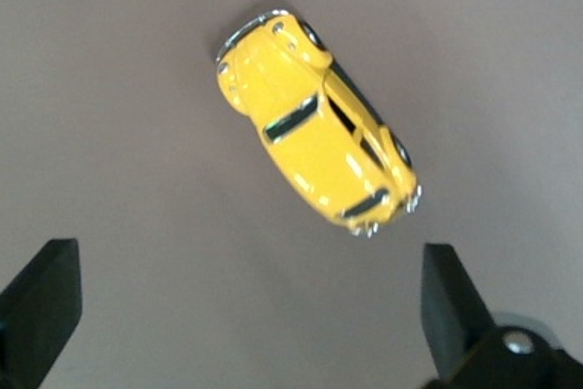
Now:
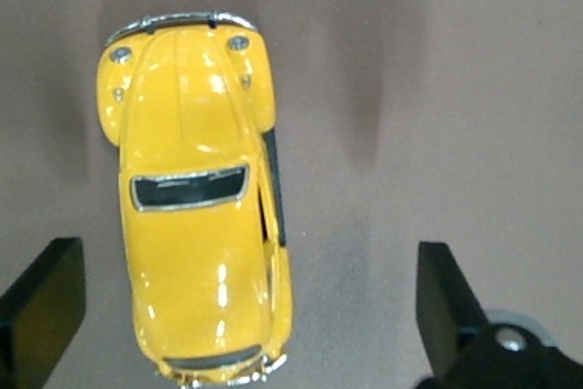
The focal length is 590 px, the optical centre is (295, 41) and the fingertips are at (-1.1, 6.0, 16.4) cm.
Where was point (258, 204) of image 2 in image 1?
[334, 109]
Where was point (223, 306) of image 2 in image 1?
[351, 171]
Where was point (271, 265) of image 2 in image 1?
[367, 140]
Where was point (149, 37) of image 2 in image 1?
[233, 50]
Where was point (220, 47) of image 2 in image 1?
[270, 35]
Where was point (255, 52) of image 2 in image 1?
[290, 26]
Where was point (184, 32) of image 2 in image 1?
[248, 37]
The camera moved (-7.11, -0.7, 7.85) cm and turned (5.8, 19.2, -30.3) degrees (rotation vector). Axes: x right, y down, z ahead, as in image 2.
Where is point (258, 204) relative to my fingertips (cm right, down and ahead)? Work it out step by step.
Same point in image 1: (334, 109)
Lens distortion: small
Without the rotation = (334, 109) rotated by (-5.8, -19.2, 30.3) degrees = (81, 130)
Disparity in x = 81 − 258 = -177 px
Pixels from centre = 81 − 295 = -214 px
Depth = (focal length × move right − pixels from centre × move ahead) / disparity = (590 × (-7.11) − (-214) × 7.85) / (-177) = (-4194.9 − (-1679.9)) / (-177) = -2515 / (-177) = 14.2 cm
Right of the camera = (x − centre x) × depth / focal length = (258 − 295) × 14.2 / 590 = -0.9 cm
Down from the camera = (y − centre y) × depth / focal length = (204 − 41) × 14.2 / 590 = 3.9 cm
From the fingertips = (right, down, depth) − fingertips = (-0.9, 3.9, 14.2) − (-1.1, 6.0, 16.4) = (0.2, -2.1, -2.2) cm
Would the fingertips close on that exact spot? no
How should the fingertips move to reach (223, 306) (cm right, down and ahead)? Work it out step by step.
Same point in image 1: (351, 171)
Lens distortion: small
Without the rotation = (351, 171) rotated by (-5.8, -19.2, 30.3) degrees = (62, 198)
Disparity in x = 62 − 223 = -161 px
Pixels from centre = 62 − 295 = -233 px
Depth = (focal length × move right − pixels from centre × move ahead) / disparity = (590 × (-7.11) − (-233) × 7.85) / (-161) = (-4194.9 − (-1829.05)) / (-161) = -2365.85 / (-161) = 14.7 cm
Right of the camera = (x − centre x) × depth / focal length = (223 − 295) × 14.7 / 590 = -1.8 cm
Down from the camera = (y − centre y) × depth / focal length = (306 − 41) × 14.7 / 590 = 6.6 cm
From the fingertips = (right, down, depth) − fingertips = (-1.8, 6.6, 14.7) − (-1.1, 6.0, 16.4) = (-0.7, 0.6, -1.7) cm
Would the fingertips close on that exact spot? yes
